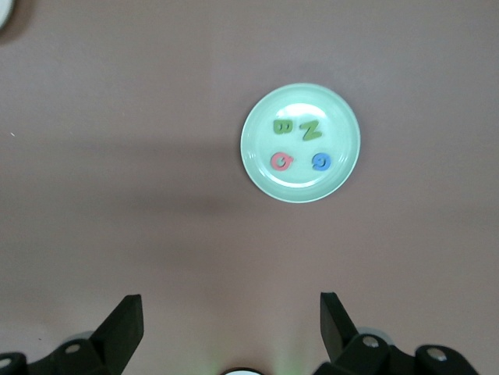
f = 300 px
Q1. distance left right from fingers to the mint green plate at [300, 138]?
A1. Taken left-right from the claw, the mint green plate at [300, 138] is located 9.9 cm to the right.

Q2. Distance of the mint green plate at [300, 138] from the lens?
A2. In camera coordinates, the mint green plate at [300, 138] has a depth of 52.1 cm.

Q3. What up/down adjustment of the end effector, in its own frame, centers it on the mint green plate at [300, 138]?
A3. The up/down move of the end effector in its own frame that lines it up with the mint green plate at [300, 138] is 10.4 cm up.

